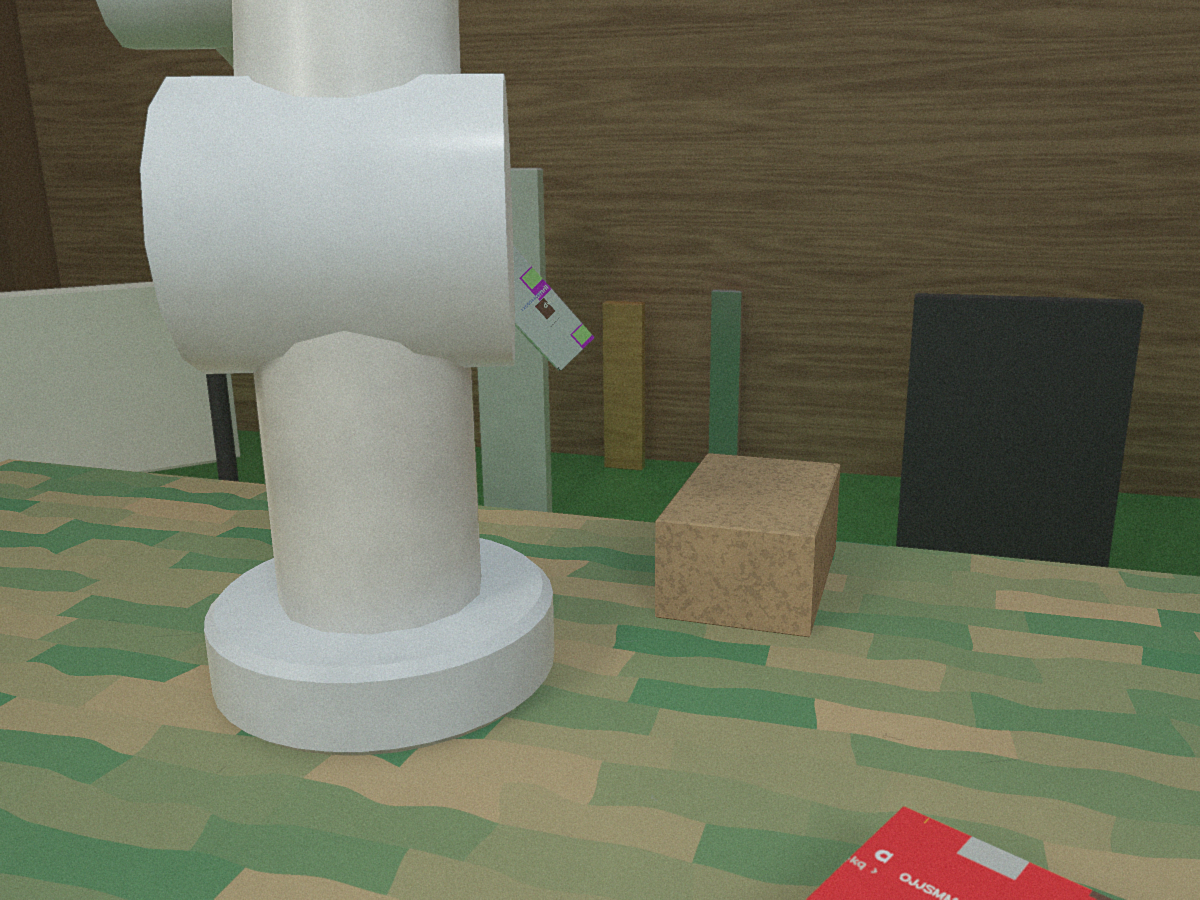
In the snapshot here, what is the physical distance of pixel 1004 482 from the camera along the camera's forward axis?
87.22 inches

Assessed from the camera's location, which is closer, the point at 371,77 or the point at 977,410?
the point at 371,77

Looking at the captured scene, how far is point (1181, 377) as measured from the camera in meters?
2.973

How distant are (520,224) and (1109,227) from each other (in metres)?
1.649

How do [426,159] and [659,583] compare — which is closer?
[426,159]

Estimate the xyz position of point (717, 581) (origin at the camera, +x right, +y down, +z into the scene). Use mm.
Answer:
(52, 58, 457)

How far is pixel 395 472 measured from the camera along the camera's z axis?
369 mm

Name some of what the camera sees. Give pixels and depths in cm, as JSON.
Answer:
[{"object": "box", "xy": [748, 544], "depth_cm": 44.8}]

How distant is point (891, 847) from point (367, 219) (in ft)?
0.787

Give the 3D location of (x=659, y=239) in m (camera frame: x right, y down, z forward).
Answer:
(0.187, -0.660, 3.271)

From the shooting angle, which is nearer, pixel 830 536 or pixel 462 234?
pixel 462 234

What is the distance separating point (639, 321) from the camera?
3.228 m

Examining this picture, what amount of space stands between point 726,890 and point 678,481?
2.966 m

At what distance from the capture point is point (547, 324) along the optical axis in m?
0.819

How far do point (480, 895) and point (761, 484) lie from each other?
0.257 m

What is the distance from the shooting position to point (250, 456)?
3.576 m

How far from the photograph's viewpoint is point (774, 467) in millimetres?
528

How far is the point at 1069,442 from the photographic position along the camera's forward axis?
2153 mm
